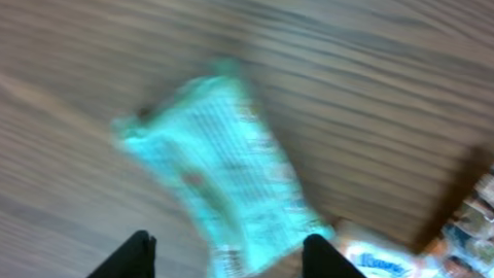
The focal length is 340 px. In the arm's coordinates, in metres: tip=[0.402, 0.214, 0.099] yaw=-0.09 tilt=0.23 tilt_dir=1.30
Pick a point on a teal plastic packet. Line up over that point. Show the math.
Teal plastic packet: at (204, 144)
Spot straight below the gripper: (231, 167)
Error right in the picture ≈ -0.013 m
Error up in the picture ≈ 0.012 m
Picture right, in the arm's axes = (cos(yaw), sin(yaw)) = (cos(-0.09), sin(-0.09)) = (0.996, -0.090)
Picture up, in the arm's axes = (-sin(yaw), cos(yaw)) = (0.090, 0.996)
Move = error right · picture right + error up · picture up = -0.013 · (0.996, -0.090) + 0.012 · (0.090, 0.996) = (-0.012, 0.013) m
Target = tip + move = (0.402, 0.214) + (-0.012, 0.013) = (0.390, 0.227) m
Distance to move = √((-0.012)² + 0.013²) = 0.018 m
Lined up already (within 0.02 m)? 0.018 < 0.02, so yes
